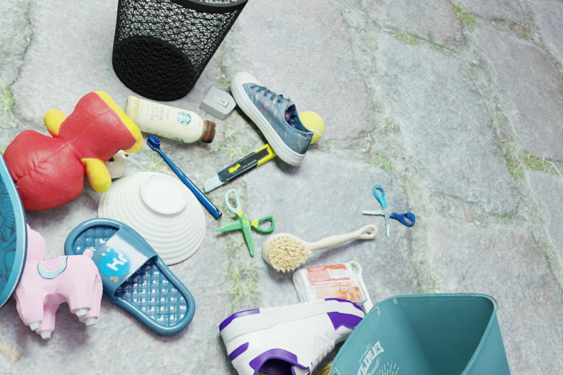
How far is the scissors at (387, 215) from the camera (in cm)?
111.9
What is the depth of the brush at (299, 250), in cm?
98.1
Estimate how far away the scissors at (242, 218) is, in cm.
95.4
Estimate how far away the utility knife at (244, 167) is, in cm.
102.4
